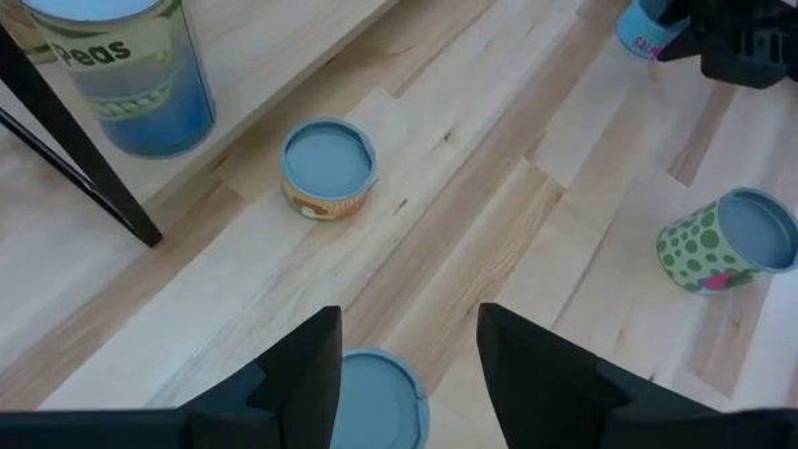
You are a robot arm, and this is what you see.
<question>Does reaching the small orange-labelled can seen at (327, 167) mean moving the hand left or right? Format: JSON</question>
<answer>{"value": "left"}</answer>
<question>How far from the camera would you say the small orange-labelled can seen at (327, 167) is? (in cm) Format: JSON</question>
<answer>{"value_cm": 29.9}</answer>
